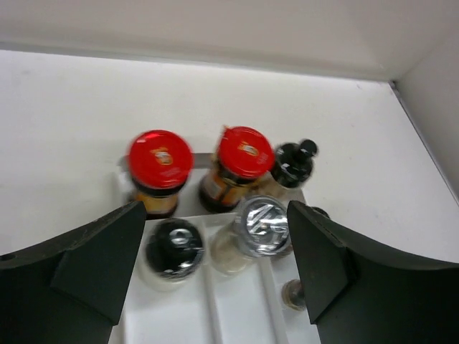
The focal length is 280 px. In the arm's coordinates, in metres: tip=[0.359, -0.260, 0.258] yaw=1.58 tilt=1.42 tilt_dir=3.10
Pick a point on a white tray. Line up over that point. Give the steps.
White tray: pixel (217, 308)
Where the gripper would land: (177, 261)
Gap right in the picture: about 0.071 m
Gap up in the picture: about -0.029 m
Picture right, in the arm's axes = (cos(yaw), sin(yaw)) = (cos(1.58), sin(1.58)) = (-0.009, 1.000)
Picture up, in the arm's axes = (-sin(yaw), cos(yaw)) = (-1.000, -0.009)
Move = gap right * picture right + gap up * picture up = 0.071 * (-0.009, 1.000) + (-0.029) * (-1.000, -0.009) = (0.028, 0.071) m
Target = tip + move = (0.359, -0.260) + (0.028, 0.071) = (0.387, -0.189) m
Distance to move = sqrt(0.028^2 + 0.071^2) = 0.076 m
Lined up before the move (within 0.02 m)? 0.076 >= 0.02, so no
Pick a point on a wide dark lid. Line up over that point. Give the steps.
Wide dark lid: pixel (174, 250)
Where the gripper would land: (177, 261)
Gap right in the picture: about -0.004 m
Gap up in the picture: about 0.009 m
Picture right, in the arm's axes = (cos(yaw), sin(yaw)) = (cos(1.58), sin(1.58)) = (-0.009, 1.000)
Picture up, in the arm's axes = (-sin(yaw), cos(yaw)) = (-1.000, -0.009)
Move = gap right * picture right + gap up * picture up = -0.004 * (-0.009, 1.000) + 0.009 * (-1.000, -0.009) = (-0.009, -0.004) m
Target = tip + move = (0.359, -0.260) + (-0.009, -0.004) = (0.350, -0.264) m
Distance to move = sqrt((-0.009)^2 + (-0.004)^2) = 0.010 m
Lined up before the move (within 0.02 m)? 0.010 < 0.02, so yes
